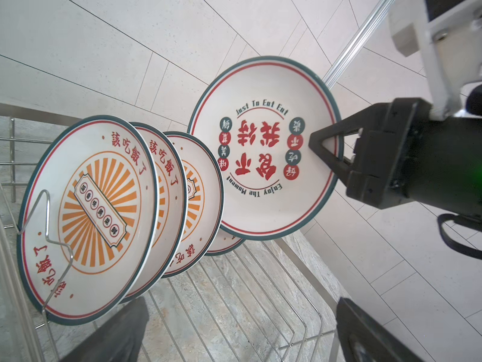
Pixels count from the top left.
Estimate depth: the held plate at (x=265, y=147). Use inches. Answer in JSON. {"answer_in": 10.0}
Compute the norm of the vector from the spot at (x=216, y=304) to the held plate at (x=265, y=147). Use inches. Answer in JSON. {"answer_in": 9.4}
Which is closest to the camera between the spot at (x=135, y=213) and the spot at (x=216, y=304)? Answer in JSON. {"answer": "spot at (x=135, y=213)"}
Q: distance between the spot at (x=438, y=309) and the spot at (x=135, y=213)? Use inches. Answer in JSON. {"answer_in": 30.4}
